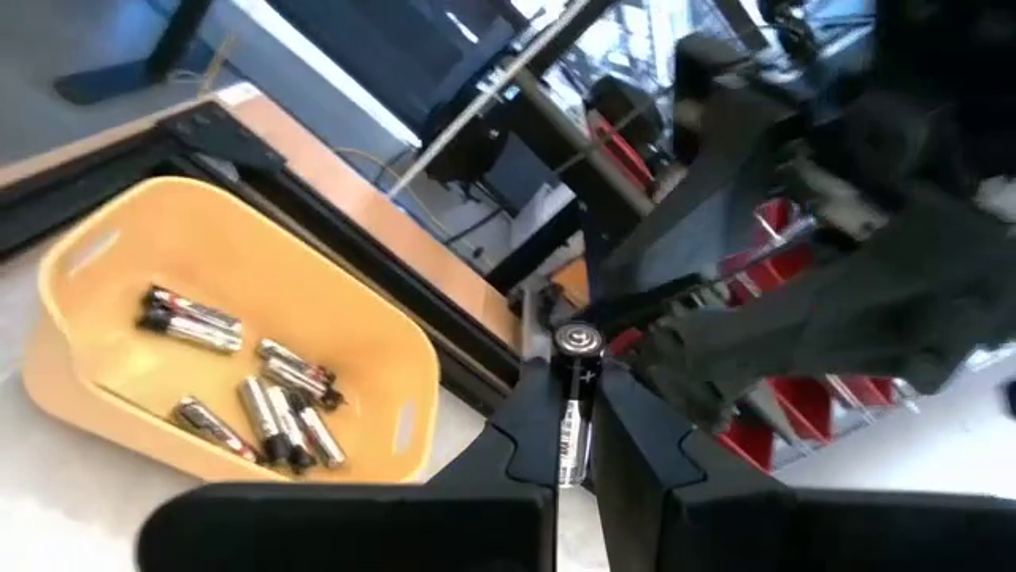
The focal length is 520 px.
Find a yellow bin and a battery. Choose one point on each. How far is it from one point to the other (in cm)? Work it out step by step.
Yellow bin: at (178, 237), depth: about 24.8 cm
Battery: at (251, 391), depth: about 25.1 cm
Gap across the image: about 8.3 cm
Depth gap = 25.1 - 24.8 = 0.3 cm
Distance = sqrt(gap across the image^2 + depth gap^2) = sqrt(8.3^2 + 0.3^2) = 8.3 cm
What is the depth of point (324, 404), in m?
0.280
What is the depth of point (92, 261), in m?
0.210
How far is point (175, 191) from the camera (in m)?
0.233
